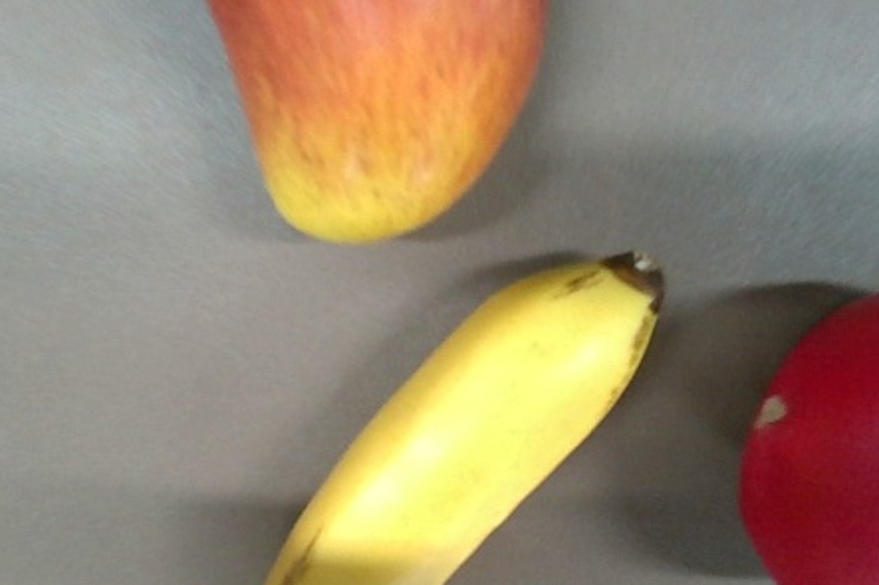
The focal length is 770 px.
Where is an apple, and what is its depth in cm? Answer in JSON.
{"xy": [383, 32], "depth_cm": 12.7}
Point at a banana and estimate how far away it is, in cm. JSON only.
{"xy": [532, 369], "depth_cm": 15.9}
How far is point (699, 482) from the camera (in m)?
0.197
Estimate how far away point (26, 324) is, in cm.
20.5
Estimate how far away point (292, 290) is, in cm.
19.5
